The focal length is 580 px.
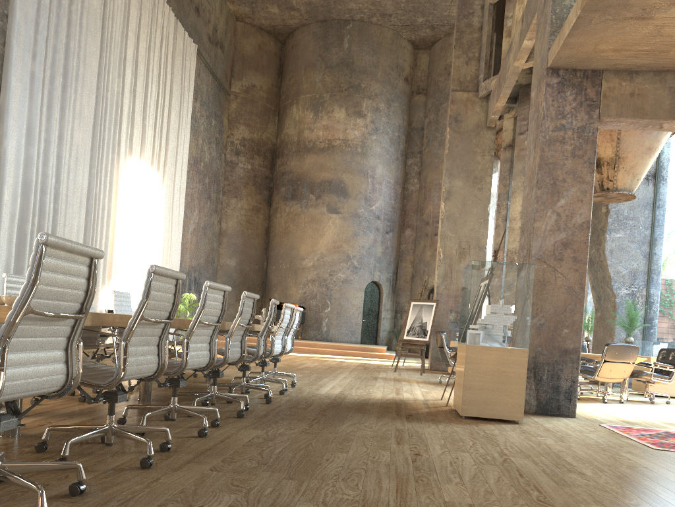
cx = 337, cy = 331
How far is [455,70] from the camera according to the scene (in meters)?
13.5

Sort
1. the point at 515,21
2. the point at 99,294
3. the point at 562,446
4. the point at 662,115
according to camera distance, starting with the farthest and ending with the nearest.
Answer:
the point at 99,294 > the point at 515,21 > the point at 662,115 > the point at 562,446

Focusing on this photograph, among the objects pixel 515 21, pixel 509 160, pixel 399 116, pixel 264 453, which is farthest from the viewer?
pixel 399 116

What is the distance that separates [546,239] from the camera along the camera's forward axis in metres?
6.45

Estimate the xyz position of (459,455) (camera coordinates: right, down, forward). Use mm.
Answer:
(809, 819, 3835)

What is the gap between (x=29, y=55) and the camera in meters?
9.57

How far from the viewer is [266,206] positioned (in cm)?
2203

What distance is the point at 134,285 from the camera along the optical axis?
13.9 meters

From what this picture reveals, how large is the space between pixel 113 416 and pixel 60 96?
9.68m

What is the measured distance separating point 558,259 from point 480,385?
1.89 metres

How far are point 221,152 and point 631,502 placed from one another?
19585 millimetres

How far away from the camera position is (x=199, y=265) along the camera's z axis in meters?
19.0

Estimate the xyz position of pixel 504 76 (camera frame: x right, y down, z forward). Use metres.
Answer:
(3.24, -4.95, 11.23)

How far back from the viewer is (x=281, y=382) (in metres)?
6.47

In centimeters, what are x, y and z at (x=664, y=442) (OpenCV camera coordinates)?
(284, 96, 504)

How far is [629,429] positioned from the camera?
573cm

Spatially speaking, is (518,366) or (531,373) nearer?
(518,366)

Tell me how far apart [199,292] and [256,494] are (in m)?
17.2

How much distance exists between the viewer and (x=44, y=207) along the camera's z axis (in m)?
10.3

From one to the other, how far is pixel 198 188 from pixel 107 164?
6.05 metres

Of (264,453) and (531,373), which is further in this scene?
(531,373)

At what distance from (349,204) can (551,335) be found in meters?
14.6

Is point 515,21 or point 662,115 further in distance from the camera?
point 515,21
